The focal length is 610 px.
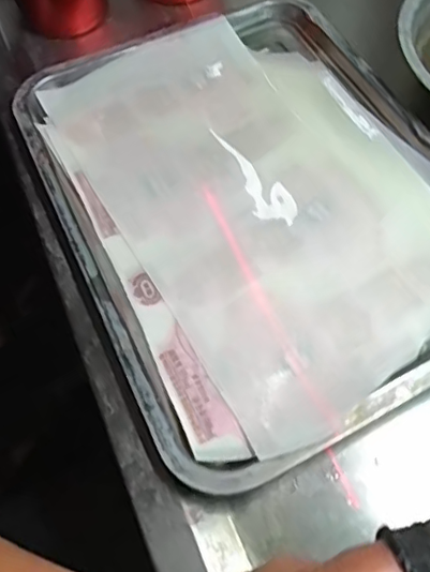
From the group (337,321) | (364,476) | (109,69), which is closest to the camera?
(364,476)

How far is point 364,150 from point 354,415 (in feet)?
0.64

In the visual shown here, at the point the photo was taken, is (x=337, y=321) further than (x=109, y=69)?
No

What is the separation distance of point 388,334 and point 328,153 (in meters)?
0.14

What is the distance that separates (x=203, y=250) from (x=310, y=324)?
84 mm

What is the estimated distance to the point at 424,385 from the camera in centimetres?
32.9

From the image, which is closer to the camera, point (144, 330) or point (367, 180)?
point (144, 330)

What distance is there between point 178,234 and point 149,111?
116 millimetres

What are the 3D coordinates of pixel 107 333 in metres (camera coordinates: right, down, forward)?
(-0.061, 0.026, 0.361)

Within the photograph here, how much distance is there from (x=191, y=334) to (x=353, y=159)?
173 millimetres

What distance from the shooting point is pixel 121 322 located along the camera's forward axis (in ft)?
1.20

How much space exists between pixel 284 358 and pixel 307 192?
0.12 metres

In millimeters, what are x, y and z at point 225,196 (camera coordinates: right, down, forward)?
(7, -62, 416)

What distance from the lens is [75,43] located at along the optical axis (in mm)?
534

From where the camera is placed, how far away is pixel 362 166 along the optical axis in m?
0.42

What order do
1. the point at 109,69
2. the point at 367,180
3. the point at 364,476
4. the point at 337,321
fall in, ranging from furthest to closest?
1. the point at 109,69
2. the point at 367,180
3. the point at 337,321
4. the point at 364,476

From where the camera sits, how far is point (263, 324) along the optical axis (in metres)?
0.37

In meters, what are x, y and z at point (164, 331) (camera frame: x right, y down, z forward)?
(-0.030, 0.026, 0.373)

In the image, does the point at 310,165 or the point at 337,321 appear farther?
the point at 310,165

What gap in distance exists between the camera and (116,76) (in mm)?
478

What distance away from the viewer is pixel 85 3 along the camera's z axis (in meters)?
0.52

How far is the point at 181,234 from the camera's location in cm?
40.2

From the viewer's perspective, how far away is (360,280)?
382 millimetres
